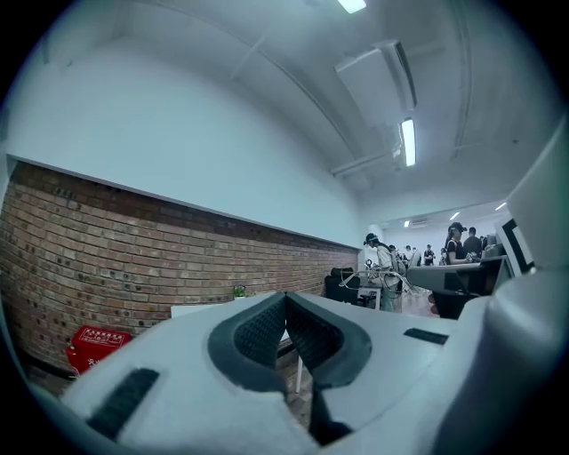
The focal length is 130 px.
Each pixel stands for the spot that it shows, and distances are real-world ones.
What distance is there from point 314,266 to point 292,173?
130.0 cm

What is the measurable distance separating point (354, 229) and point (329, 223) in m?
1.392

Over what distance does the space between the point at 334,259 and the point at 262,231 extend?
166.0 cm

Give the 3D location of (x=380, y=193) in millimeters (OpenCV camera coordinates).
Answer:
(2781, -979, 3381)

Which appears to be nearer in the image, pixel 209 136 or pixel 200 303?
pixel 200 303

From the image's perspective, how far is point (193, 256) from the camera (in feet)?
2.726

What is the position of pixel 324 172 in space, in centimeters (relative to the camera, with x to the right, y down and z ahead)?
(71.1, -98.1, 228.6)

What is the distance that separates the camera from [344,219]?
2.623 m

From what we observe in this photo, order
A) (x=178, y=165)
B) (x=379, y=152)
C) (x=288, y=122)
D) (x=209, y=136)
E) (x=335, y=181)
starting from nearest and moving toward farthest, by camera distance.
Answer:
(x=178, y=165) → (x=209, y=136) → (x=288, y=122) → (x=379, y=152) → (x=335, y=181)

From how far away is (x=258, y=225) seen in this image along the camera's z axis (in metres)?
1.283

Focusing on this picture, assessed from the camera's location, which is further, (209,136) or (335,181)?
(335,181)

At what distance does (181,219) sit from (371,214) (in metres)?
4.218

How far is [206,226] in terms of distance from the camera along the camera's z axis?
0.935 m

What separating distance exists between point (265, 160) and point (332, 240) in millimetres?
1558

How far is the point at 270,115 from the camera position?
1.461 meters

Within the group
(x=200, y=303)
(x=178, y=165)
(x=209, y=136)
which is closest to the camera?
(x=178, y=165)

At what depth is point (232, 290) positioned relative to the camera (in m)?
0.990

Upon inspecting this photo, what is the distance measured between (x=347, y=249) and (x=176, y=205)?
315.4 cm

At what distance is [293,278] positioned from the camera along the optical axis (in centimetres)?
152.5

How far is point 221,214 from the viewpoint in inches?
37.10

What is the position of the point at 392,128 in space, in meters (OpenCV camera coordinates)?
(1.760, -1.613, 1.537)

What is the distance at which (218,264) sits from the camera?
95.3 centimetres

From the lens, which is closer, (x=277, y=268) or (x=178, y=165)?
(x=178, y=165)
